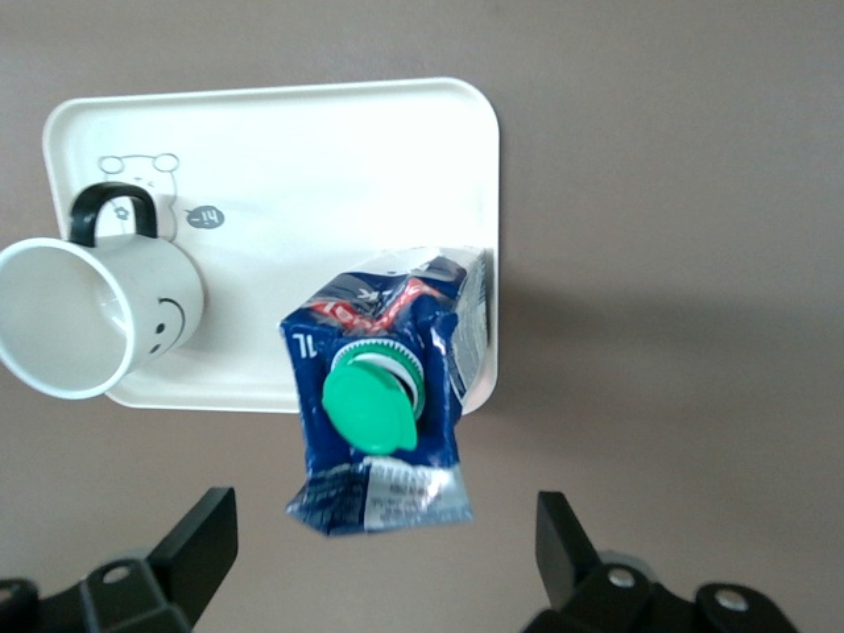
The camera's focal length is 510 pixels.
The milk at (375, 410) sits 3.6 centimeters from the gripper's fingertips.
